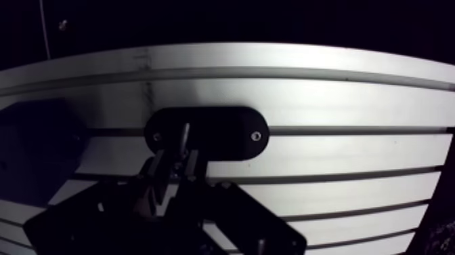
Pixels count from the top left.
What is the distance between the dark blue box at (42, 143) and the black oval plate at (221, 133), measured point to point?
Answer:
152 millimetres
